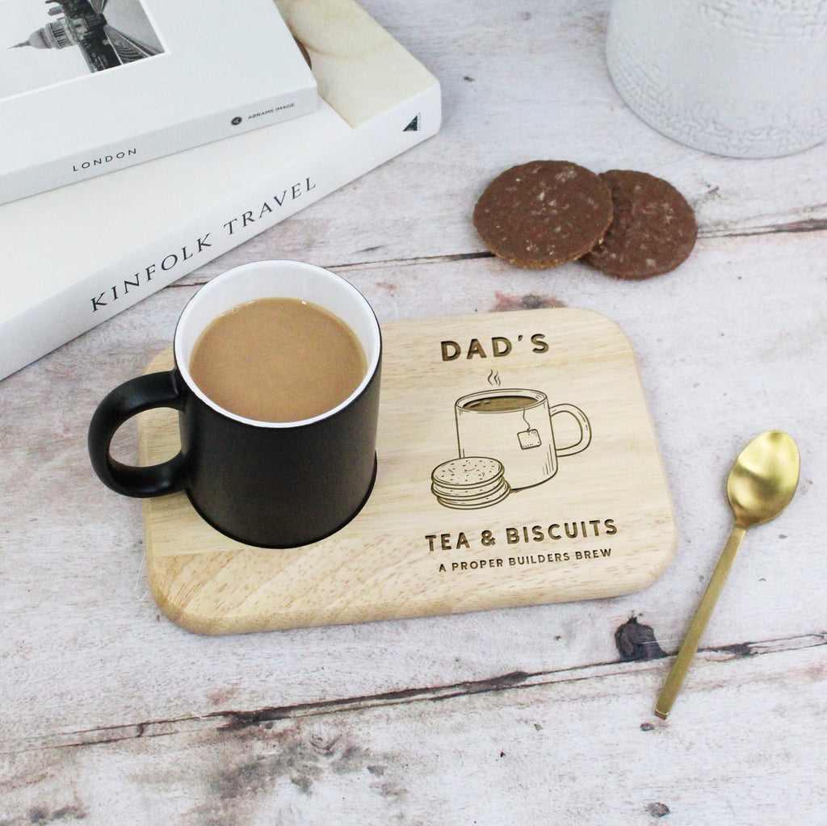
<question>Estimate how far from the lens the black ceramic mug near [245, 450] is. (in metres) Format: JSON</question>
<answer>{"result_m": 0.532}</answer>
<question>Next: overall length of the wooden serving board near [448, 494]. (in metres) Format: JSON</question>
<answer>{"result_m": 0.229}</answer>
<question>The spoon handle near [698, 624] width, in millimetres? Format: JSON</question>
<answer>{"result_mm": 7}</answer>
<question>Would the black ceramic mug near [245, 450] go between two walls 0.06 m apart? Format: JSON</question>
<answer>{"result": false}</answer>
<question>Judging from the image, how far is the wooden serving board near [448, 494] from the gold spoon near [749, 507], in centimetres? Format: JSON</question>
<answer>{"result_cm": 13.8}</answer>
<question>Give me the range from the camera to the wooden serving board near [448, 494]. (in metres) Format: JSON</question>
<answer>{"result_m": 0.614}</answer>
